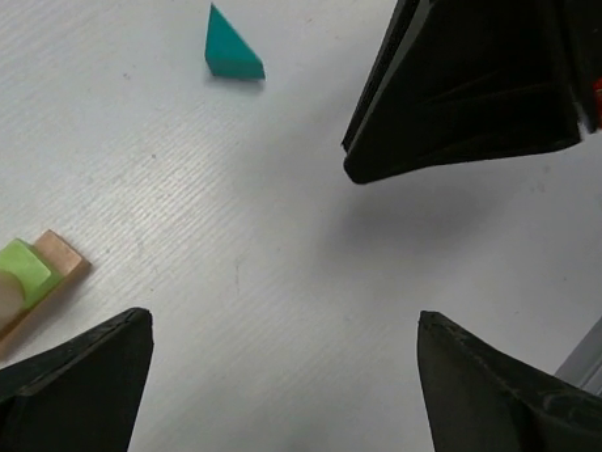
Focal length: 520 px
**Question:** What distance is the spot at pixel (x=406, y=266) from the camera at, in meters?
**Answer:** 0.344 m.

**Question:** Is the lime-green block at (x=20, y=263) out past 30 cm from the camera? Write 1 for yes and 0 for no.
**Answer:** 0

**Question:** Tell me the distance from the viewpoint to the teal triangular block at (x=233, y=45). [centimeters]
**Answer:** 32.1 cm.

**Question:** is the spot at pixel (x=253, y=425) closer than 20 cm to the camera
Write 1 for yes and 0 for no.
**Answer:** 0

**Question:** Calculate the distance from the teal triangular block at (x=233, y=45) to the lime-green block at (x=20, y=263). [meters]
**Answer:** 0.176 m.

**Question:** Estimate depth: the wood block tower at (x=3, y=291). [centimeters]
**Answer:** 22.0 cm.

